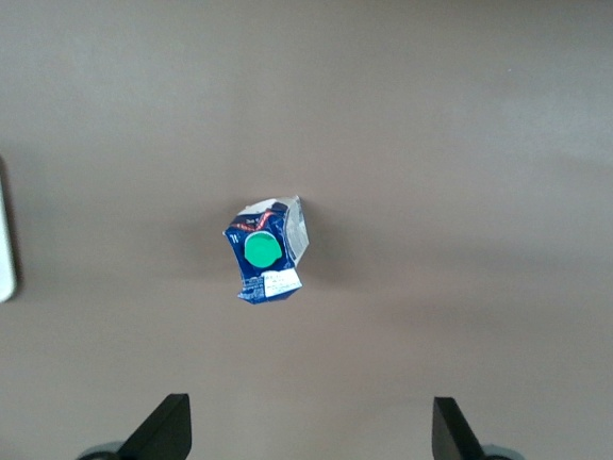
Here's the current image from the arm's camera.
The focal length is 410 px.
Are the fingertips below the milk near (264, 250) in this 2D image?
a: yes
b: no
a
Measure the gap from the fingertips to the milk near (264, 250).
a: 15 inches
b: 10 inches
b
